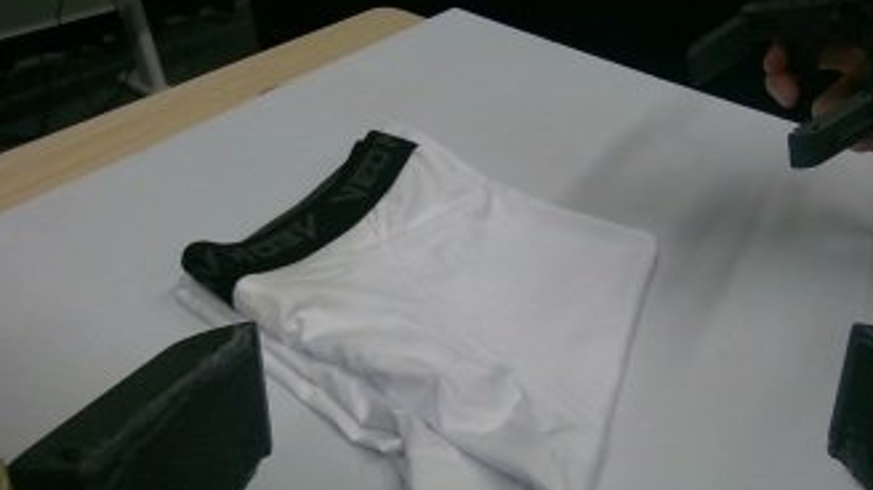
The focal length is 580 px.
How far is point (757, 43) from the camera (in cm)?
34.2
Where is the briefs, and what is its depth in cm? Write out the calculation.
Location: (467, 331)
Edges: (187, 245), (608, 438)
Size in pixels = sqrt((608 - 187)**2 + (438 - 245)**2) = 463 px
True size ~ 23.4 cm
Depth = focal length * true size / size in pixels = 580 * 23.4 / 463 = 29.3 cm
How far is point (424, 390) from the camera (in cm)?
27.3
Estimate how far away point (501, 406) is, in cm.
27.4
